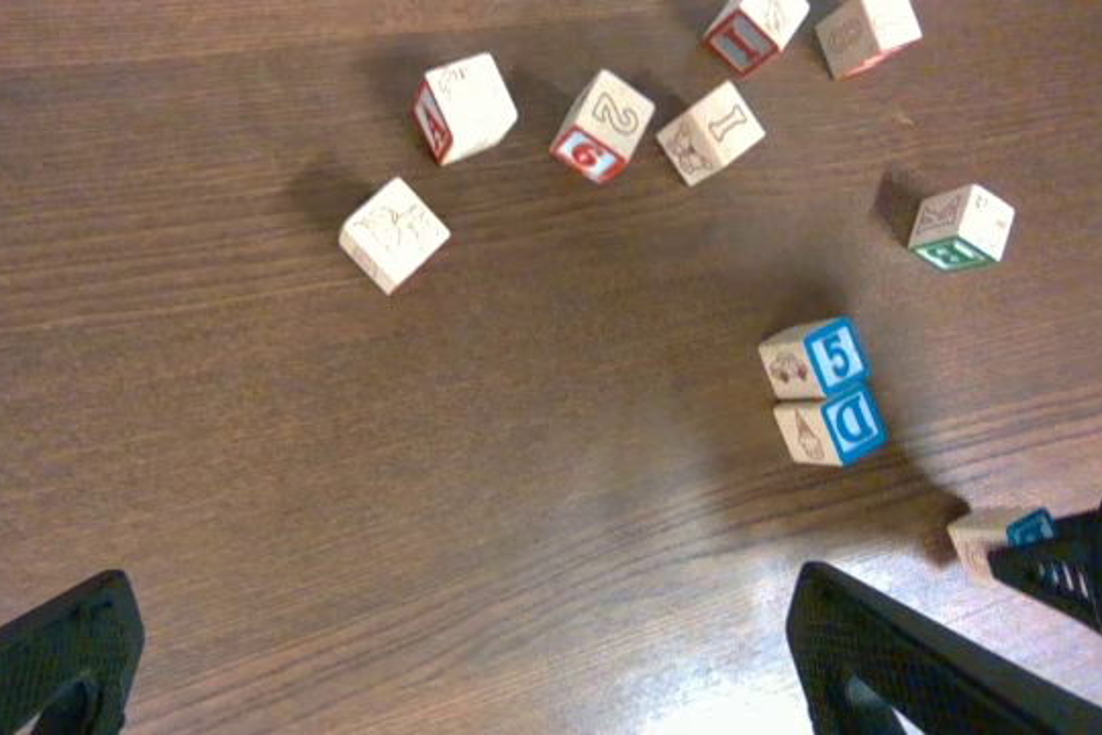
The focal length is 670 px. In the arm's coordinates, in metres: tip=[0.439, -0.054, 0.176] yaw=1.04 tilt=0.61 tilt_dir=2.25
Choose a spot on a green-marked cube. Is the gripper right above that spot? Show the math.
Green-marked cube: at (964, 217)
Where the gripper would land: (359, 496)
Error right in the image ≈ 0.300 m
Error up in the image ≈ 0.139 m
Image right, in the arm's axes = (cos(yaw), sin(yaw)) = (cos(1.04), sin(1.04)) = (0.506, 0.862)
Image up, in the arm's axes = (-sin(yaw), cos(yaw)) = (-0.862, 0.506)
Move = error right × image right + error up × image up = 0.300 × (0.506, 0.862) + 0.139 × (-0.862, 0.506) = (0.032, 0.329) m
New position = tip + move = (0.439, -0.054) + (0.032, 0.329) = (0.471, 0.275) m
Distance to move = √(0.032² + 0.329²) = 0.331 m
Lined up (within 0.02 m)? 0.331 ≥ 0.02, so no
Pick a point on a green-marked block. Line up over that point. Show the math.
Green-marked block: at (949, 254)
Where the gripper would land: (359, 496)
Error right in the image ≈ 0.307 m
Error up in the image ≈ 0.125 m
Image right, in the arm's axes = (cos(yaw), sin(yaw)) = (cos(1.04), sin(1.04)) = (0.506, 0.862)
Image up, in the arm's axes = (-sin(yaw), cos(yaw)) = (-0.862, 0.506)
Move = error right × image right + error up × image up = 0.307 × (0.506, 0.862) + 0.125 × (-0.862, 0.506) = (0.048, 0.328) m
New position = tip + move = (0.439, -0.054) + (0.048, 0.328) = (0.487, 0.274) m
Distance to move = √(0.048² + 0.328²) = 0.331 m
Lined up before moving (within 0.02 m)? 0.331 ≥ 0.02, so no
